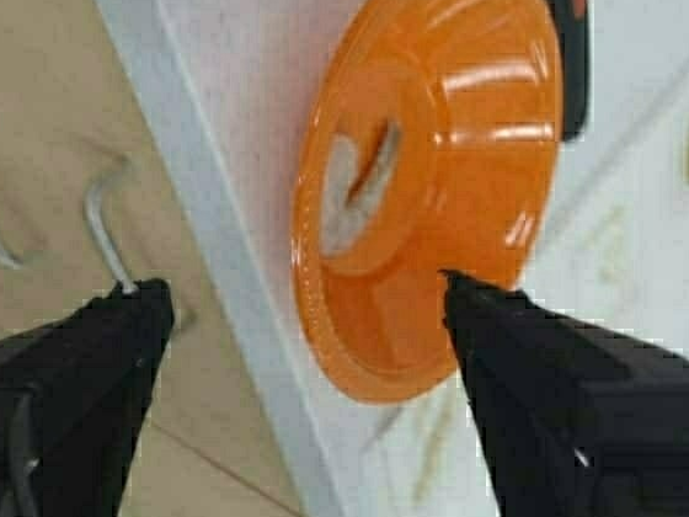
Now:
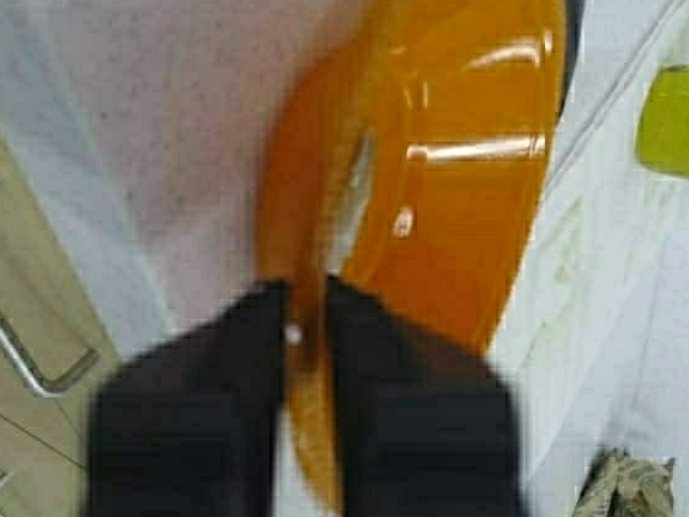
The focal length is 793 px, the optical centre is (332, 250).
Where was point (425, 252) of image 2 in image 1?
[458, 222]
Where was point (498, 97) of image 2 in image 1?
[514, 98]
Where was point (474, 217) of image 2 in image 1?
[498, 194]
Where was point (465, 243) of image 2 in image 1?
[491, 215]
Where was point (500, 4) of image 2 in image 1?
[510, 24]
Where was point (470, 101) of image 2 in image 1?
[492, 101]
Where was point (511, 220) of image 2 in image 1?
[528, 197]
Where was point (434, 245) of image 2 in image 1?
[466, 216]
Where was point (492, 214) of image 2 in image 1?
[513, 192]
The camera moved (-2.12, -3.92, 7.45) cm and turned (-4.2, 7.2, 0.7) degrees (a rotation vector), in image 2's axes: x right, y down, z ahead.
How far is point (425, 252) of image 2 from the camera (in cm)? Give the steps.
Match in image 1: (458, 222)
Lens distortion: small
Without the rotation = (458, 222) rotated by (4.2, -7.2, -0.7) degrees = (357, 163)
Parallax in y = 163 − 252 = -89 px
Pixels from centre = 163 − 250 = -87 px
Depth = (focal length × move down − pixels from centre × move ahead) ÷ parallax = (793 × (-3.92) − (-87) × 7.45) ÷ (-89) = (-3108.56 − (-648.15)) ÷ (-89) = -2460.41 ÷ (-89) = 27.6 cm
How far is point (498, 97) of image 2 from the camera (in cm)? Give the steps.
Match in image 1: (514, 98)
Lens distortion: small
Without the rotation = (514, 98) rotated by (4.2, -7.2, -0.7) degrees = (411, 39)
Parallax in x = 411 − 498 = -87 px
Pixels from centre = 411 − 332 = 79 px
Depth = (focal length × move right − pixels from centre × move ahead) ÷ parallax = (793 × (-2.12) − 79 × 7.45) ÷ (-87) = (-1681.16 − 588.55) ÷ (-87) = -2269.71 ÷ (-87) = 26.1 cm
